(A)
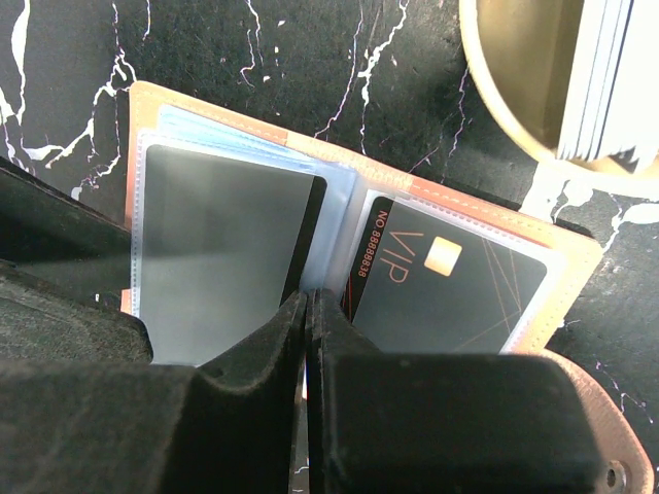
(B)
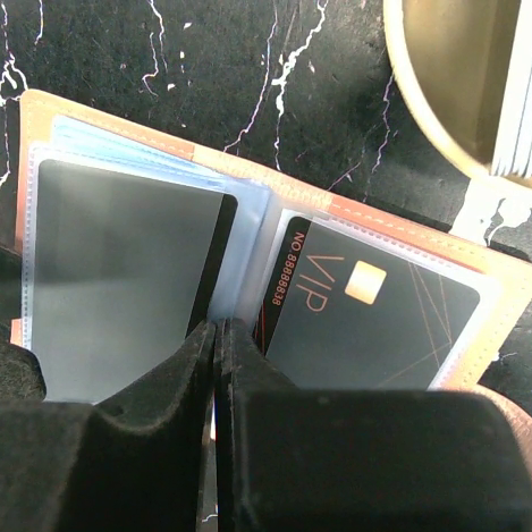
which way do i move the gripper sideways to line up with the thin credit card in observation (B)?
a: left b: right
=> b
